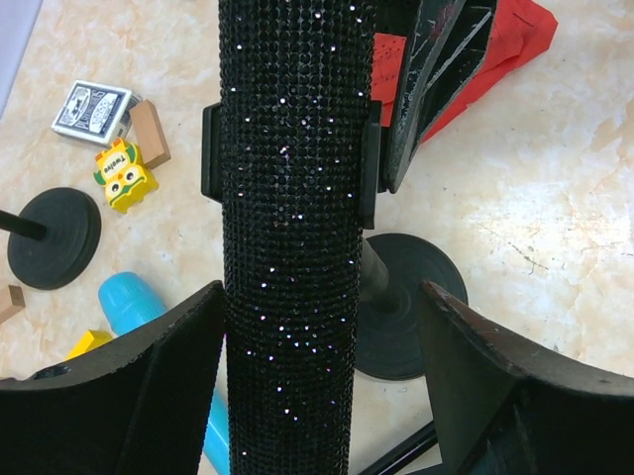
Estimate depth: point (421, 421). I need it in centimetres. approximately 30.0 centimetres
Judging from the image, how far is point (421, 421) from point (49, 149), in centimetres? approximately 49.3 centimetres
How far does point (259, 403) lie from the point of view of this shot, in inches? approximately 5.1 inches
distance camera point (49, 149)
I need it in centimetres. approximately 49.9 centimetres
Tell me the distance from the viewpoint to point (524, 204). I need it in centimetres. approximately 31.9 centimetres
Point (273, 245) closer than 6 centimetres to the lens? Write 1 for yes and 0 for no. 0
